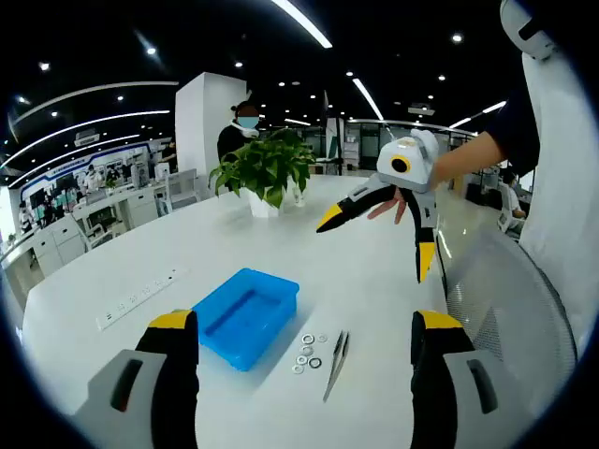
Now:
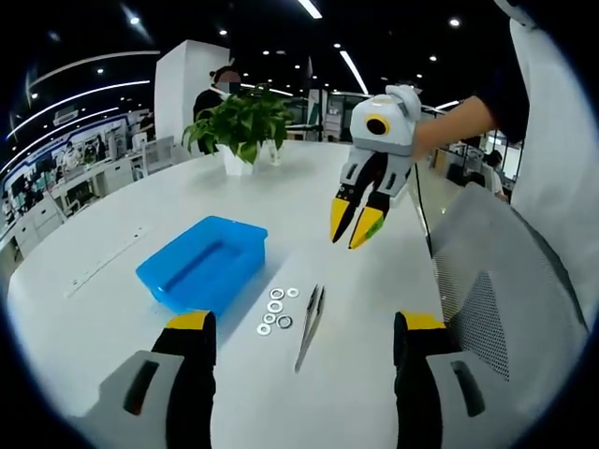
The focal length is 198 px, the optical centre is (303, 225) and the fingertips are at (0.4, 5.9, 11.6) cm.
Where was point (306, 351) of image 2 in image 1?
[333, 385]
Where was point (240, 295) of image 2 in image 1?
[275, 340]
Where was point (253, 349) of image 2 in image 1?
[287, 385]
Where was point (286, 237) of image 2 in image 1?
[314, 284]
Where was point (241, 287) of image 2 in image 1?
[276, 334]
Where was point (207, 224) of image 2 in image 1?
[243, 276]
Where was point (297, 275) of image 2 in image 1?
[324, 323]
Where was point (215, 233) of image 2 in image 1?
[250, 284]
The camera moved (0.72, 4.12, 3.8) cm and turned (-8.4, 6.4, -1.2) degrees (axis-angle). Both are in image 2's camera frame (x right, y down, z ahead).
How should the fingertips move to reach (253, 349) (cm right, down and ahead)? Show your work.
Match in image 1: (287, 385)
Lens distortion: too large to triangulate
Depth ≈ 17.4 cm
Right of the camera ≈ -5.3 cm
Down from the camera ≈ 13.1 cm
From the fingertips = (right, down, depth) − fingertips = (-5.3, 13.1, 17.4) − (0.4, 5.9, 11.6) = (-5.7, 7.2, 5.8) cm
Would closing now pinch that exact spot? no
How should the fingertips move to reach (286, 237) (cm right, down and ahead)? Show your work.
Match in image 1: (314, 284)
Lens distortion: too large to triangulate
Depth ≈ 36.3 cm
Right of the camera = (x − centre x) × depth / focal length = (286 − 303) × 36.3 / 198 = -3.1 cm
Down from the camera = (y − centre y) × depth / focal length = (237 − 225) × 36.3 / 198 = 2.2 cm
From the fingertips = (right, down, depth) − fingertips = (-3.1, 2.2, 36.3) − (0.4, 5.9, 11.6) = (-3.5, -3.7, 24.7) cm
Would closing now pinch that exact spot? no
